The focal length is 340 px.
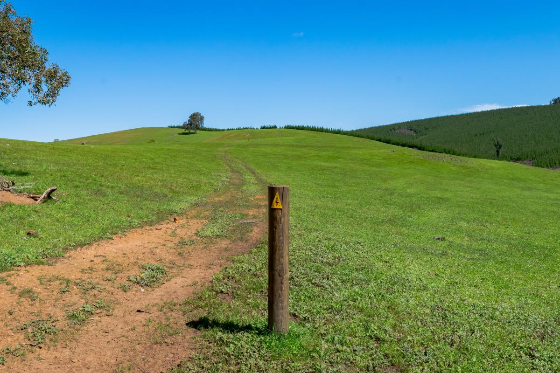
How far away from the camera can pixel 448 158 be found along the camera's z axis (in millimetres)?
67188

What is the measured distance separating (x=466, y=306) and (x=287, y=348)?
5.47 metres

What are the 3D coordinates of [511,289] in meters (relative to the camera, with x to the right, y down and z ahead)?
(7.46, 3.32, 10.87)

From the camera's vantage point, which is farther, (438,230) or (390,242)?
(438,230)

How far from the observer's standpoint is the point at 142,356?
638cm

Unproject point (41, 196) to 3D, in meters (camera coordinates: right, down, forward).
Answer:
(-11.64, 0.49, 16.45)

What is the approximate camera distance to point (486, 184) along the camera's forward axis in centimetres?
4553

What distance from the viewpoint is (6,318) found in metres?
7.20

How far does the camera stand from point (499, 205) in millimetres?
30094

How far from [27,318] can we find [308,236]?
10590mm

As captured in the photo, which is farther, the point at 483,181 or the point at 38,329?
the point at 483,181

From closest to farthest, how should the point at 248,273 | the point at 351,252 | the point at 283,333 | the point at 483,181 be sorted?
1. the point at 283,333
2. the point at 248,273
3. the point at 351,252
4. the point at 483,181

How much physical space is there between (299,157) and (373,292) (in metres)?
51.6

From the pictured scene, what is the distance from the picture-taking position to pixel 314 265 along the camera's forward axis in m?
11.5

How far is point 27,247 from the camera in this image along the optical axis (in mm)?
11008

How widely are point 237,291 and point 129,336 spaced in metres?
2.97

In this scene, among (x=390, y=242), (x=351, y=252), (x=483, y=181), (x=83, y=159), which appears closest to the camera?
(x=351, y=252)

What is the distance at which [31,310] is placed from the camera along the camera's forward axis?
7605 millimetres

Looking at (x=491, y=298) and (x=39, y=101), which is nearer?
(x=491, y=298)

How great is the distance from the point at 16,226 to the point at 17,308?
6.64 m

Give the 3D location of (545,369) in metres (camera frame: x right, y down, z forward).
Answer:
(5.14, 3.54, 6.53)

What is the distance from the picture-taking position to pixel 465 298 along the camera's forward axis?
966 cm

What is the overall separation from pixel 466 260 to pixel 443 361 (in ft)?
29.1
